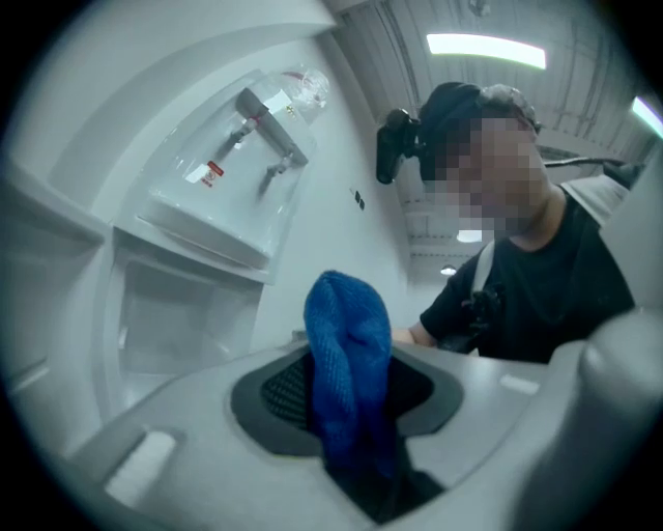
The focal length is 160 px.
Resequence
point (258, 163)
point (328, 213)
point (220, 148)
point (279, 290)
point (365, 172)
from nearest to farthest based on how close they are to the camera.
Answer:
1. point (220, 148)
2. point (258, 163)
3. point (279, 290)
4. point (328, 213)
5. point (365, 172)

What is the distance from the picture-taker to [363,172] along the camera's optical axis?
1.494 meters

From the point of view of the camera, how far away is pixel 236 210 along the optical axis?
0.872ft

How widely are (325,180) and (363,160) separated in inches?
33.37

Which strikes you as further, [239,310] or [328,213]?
[328,213]

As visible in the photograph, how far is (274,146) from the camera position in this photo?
0.317 m

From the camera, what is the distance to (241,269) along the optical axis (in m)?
0.257

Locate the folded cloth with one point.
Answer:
(347, 364)

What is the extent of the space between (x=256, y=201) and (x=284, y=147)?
0.568 feet

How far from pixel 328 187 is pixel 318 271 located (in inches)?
22.43

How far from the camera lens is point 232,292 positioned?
0.286 meters

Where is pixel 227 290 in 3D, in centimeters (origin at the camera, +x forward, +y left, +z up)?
(27.6, 22.1, -5.5)

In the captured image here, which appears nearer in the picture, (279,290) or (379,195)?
(279,290)

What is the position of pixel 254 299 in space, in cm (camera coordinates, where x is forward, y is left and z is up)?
(32.8, 18.8, -8.1)

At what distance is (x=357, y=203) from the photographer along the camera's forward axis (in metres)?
1.414

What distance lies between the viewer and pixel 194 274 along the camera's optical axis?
21.4 cm

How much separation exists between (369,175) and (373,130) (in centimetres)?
87.4

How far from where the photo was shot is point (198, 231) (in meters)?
0.175
